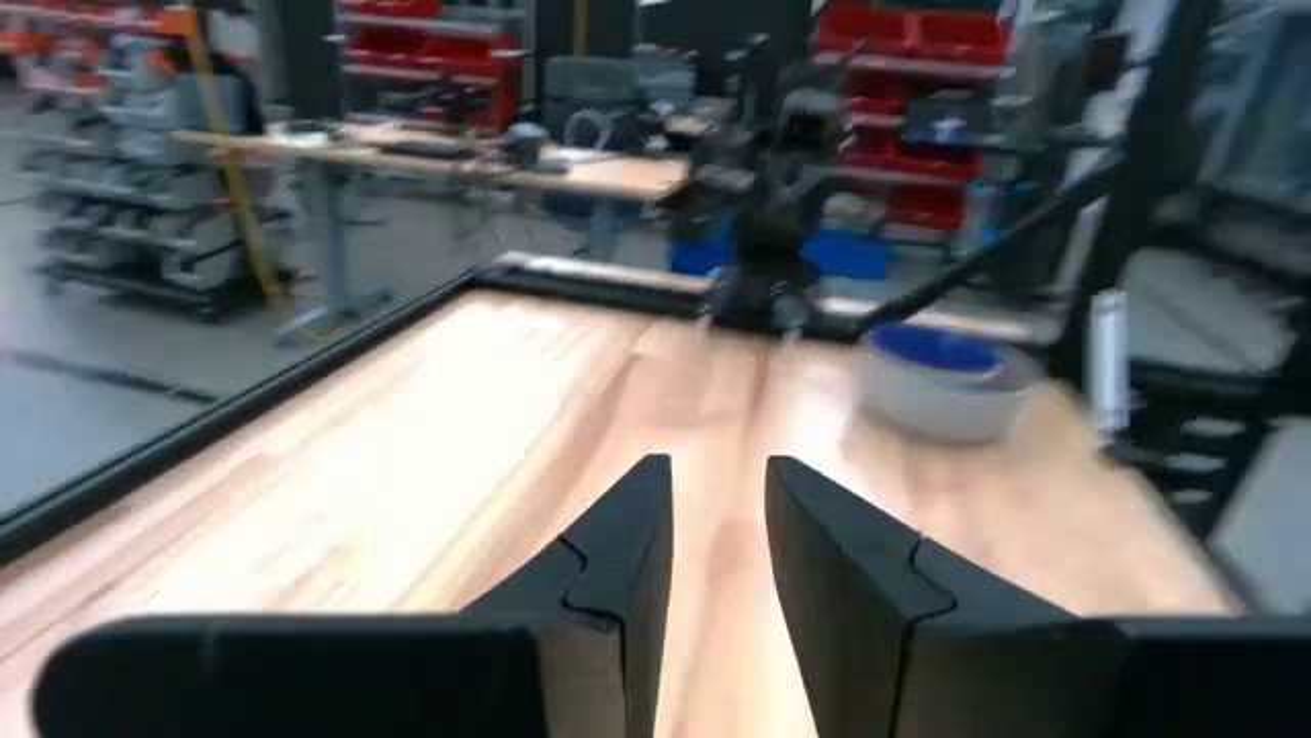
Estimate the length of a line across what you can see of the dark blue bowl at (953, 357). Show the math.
Physical size: about 12.1 cm
Opposite edges: (871, 332), (997, 370)
Apparent size = sqrt((997 - 871)^2 + (370 - 332)^2) = 132 px
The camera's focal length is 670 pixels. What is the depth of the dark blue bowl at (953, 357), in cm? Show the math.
Depth = focal length * physical size / apparent size = 670 * 12.1 / 132 = 61.4 cm
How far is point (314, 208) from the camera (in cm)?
314.0
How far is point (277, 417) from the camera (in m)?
0.571
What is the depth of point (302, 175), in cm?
314.6
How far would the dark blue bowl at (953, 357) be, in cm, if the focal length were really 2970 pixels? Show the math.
Depth = focal length * physical size / apparent size = 2970 * 12.1 / 132 = 272.2 cm
